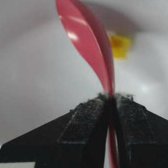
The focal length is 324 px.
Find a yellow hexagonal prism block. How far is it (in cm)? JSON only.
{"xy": [119, 45], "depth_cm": 21.9}
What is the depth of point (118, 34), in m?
0.225
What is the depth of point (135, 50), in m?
0.227
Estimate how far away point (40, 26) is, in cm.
21.3
